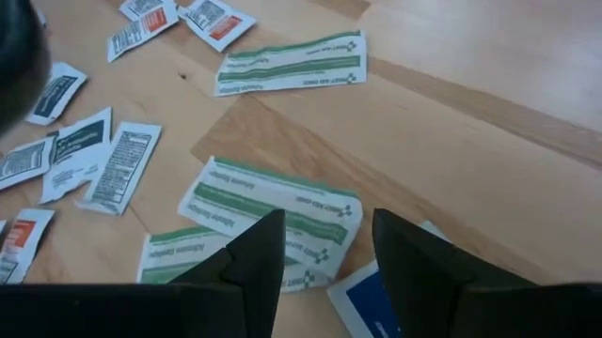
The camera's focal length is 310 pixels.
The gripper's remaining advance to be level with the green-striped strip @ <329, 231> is 0.5 in.
